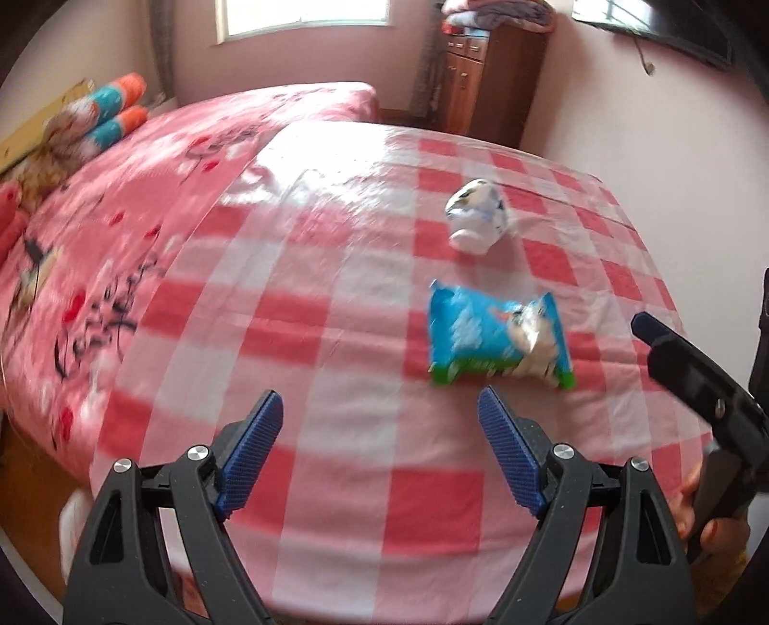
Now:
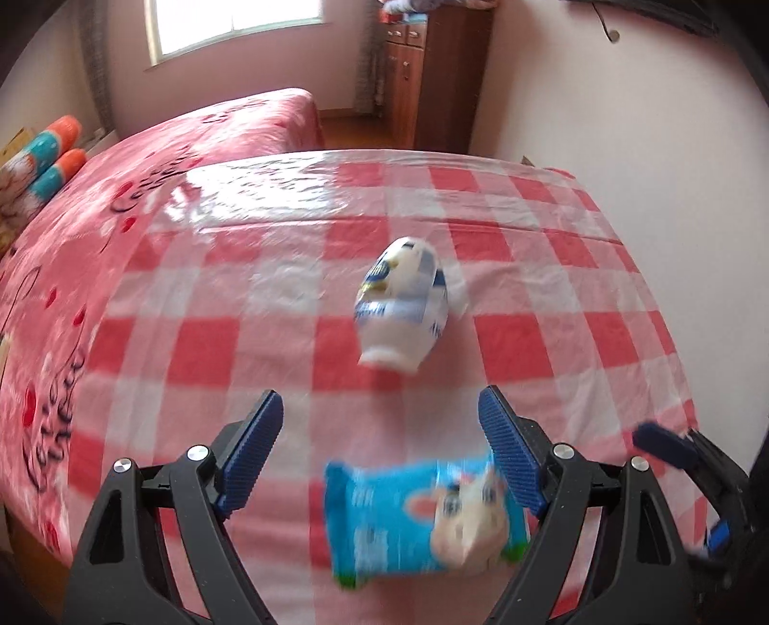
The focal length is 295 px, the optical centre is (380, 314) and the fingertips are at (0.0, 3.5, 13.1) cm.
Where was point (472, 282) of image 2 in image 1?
[522, 221]
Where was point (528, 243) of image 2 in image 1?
[561, 210]
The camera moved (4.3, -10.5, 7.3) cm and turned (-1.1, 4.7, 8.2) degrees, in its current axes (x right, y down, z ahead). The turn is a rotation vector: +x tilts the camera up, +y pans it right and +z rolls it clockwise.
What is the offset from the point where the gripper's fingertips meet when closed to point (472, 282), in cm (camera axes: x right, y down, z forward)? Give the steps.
Same point in image 1: (522, 221)
Lens distortion: too large to triangulate
Depth: about 23.2 cm
Right of the camera: about 7.5 cm
Down from the camera: about -2.6 cm
From the fingertips = (right, down, depth) - fingertips = (7.5, -2.6, 23.2) - (0.0, 3.5, 13.1) = (7.5, -6.1, 10.1) cm
Is that point where the fingertips would close? no
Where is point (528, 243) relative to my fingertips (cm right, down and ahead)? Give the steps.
Same point in image 1: (561, 210)
Lens distortion: too large to triangulate
Depth: about 26.5 cm
Right of the camera: about 14.9 cm
Down from the camera: about -7.1 cm
From the fingertips = (right, down, depth) - fingertips = (14.9, -7.1, 26.5) - (0.0, 3.5, 13.1) = (14.9, -10.6, 13.4) cm
Is that point where the fingertips would close? no
